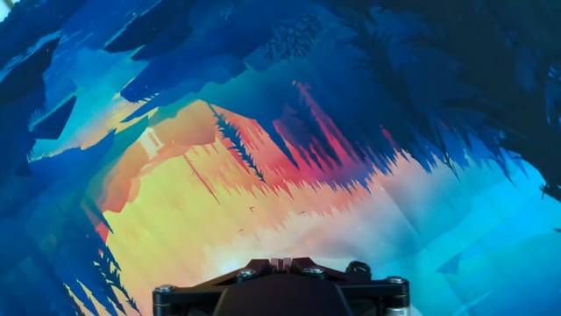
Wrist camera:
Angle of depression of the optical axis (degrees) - 90°
